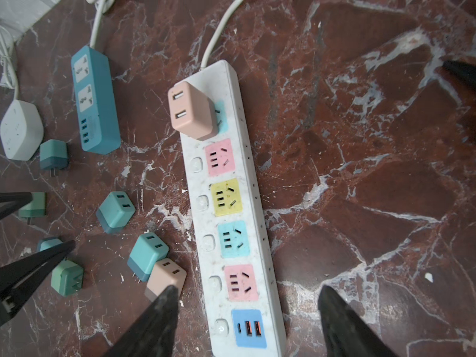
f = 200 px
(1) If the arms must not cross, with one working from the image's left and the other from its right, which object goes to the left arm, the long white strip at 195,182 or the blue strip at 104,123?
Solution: the blue strip
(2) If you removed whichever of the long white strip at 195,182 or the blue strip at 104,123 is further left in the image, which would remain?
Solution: the long white strip
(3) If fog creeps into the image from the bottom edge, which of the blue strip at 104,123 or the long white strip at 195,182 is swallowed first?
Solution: the long white strip
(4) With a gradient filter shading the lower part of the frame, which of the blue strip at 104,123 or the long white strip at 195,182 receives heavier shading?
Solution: the long white strip
